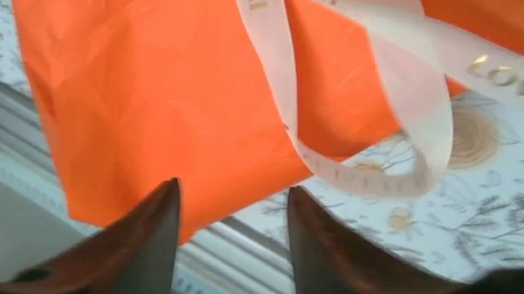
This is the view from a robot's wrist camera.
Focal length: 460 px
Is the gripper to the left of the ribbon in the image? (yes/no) yes
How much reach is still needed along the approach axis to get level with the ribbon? 5.8 cm
